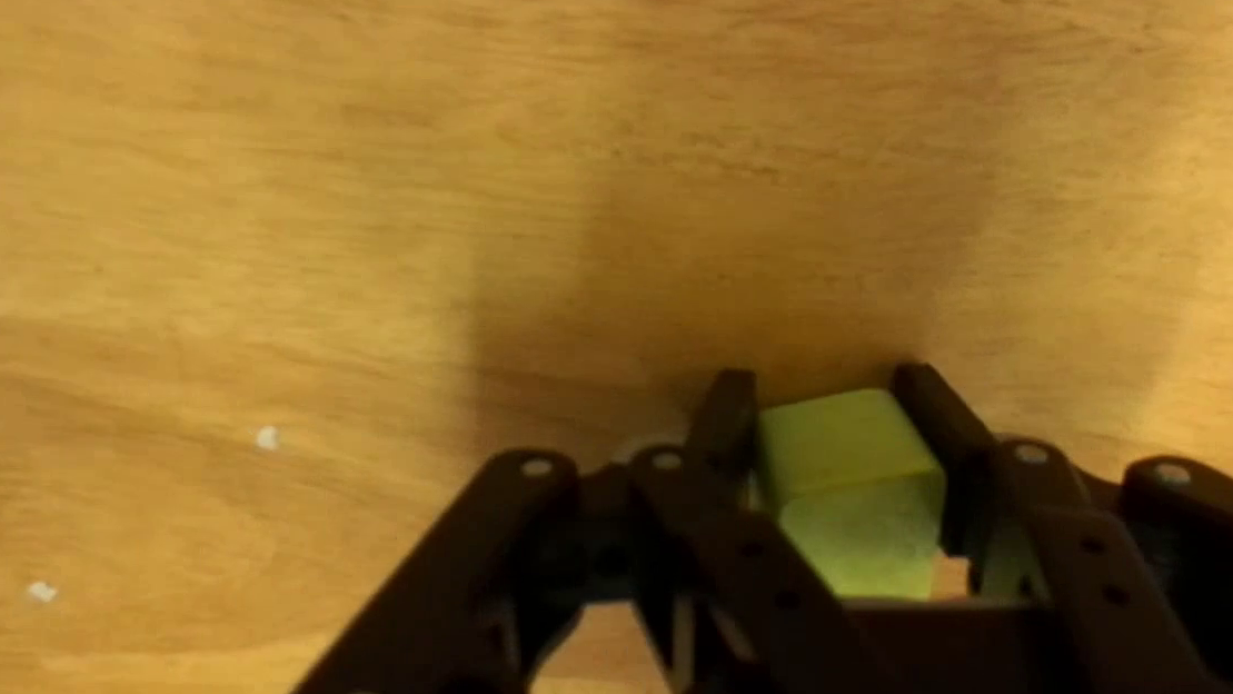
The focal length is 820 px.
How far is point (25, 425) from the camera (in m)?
0.15
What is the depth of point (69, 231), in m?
0.14
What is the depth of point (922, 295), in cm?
16.0
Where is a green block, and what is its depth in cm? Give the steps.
Position in the image: (852, 478)
Endpoints: (759, 489), (943, 495)
Apparent size = sqrt((943 - 759)^2 + (495 - 489)^2) = 184 px
Real size: about 3.1 cm
Depth = focal length * real size / apparent size = 820 * 3.1 / 184 = 13.8 cm
